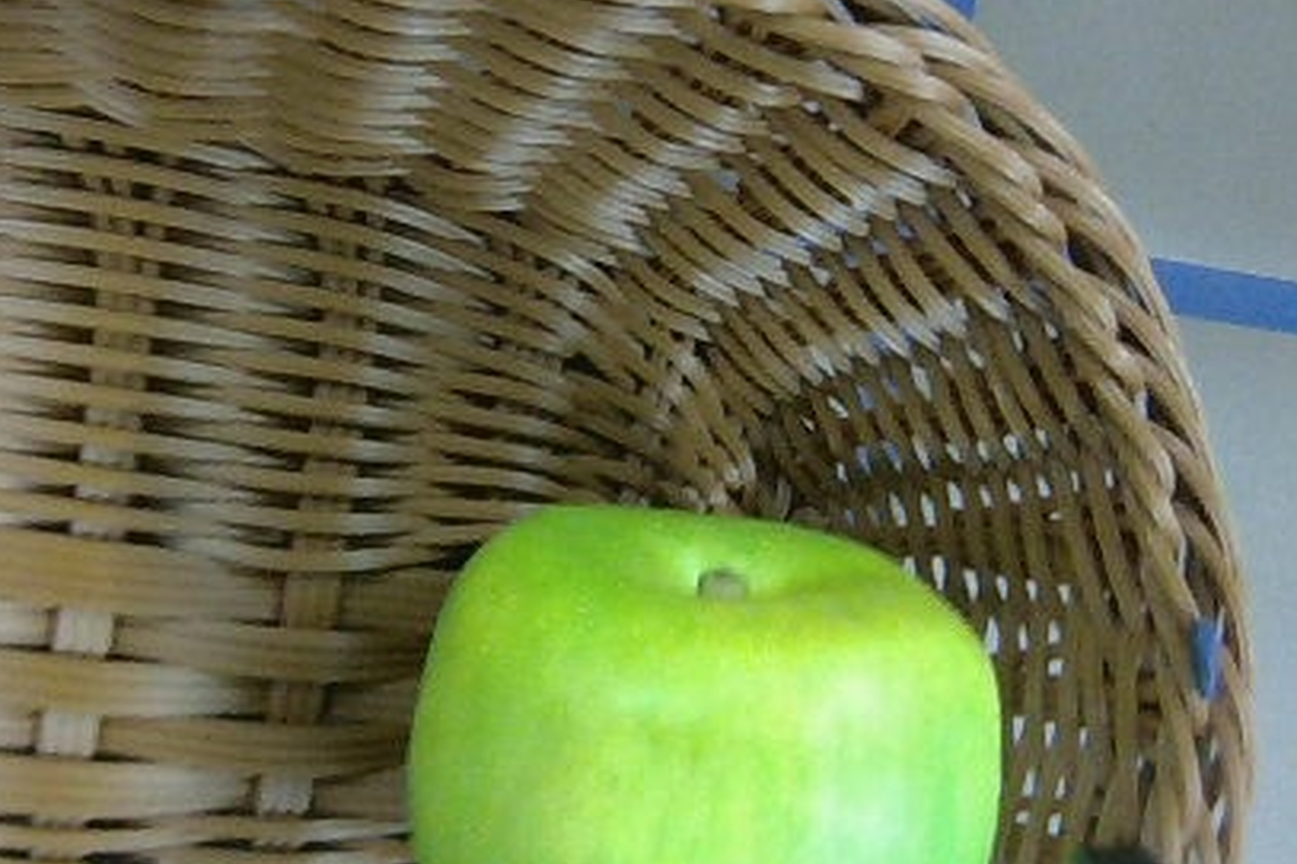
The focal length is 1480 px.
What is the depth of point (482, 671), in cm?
20.0
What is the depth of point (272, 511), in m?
0.23
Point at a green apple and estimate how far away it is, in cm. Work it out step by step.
Pixel: (705, 754)
Edges: (409, 780), (992, 845)
Apparent size = √((992 − 409)² + (845 − 780)²) = 587 px
Real size ≈ 7.9 cm
Distance from the camera = focal length × real size / apparent size = 1480 × 7.9 / 587 = 19.9 cm
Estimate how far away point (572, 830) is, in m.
0.19
